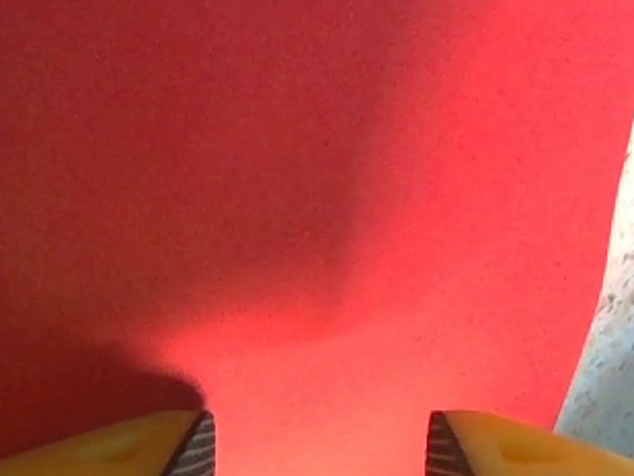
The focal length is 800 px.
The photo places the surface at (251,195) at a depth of 7.7cm.
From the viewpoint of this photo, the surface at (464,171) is 9.5cm away.
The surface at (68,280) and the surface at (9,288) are 0.5cm apart.
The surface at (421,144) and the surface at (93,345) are 4.0cm apart.
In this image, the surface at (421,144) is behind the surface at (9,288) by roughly 2.1cm.
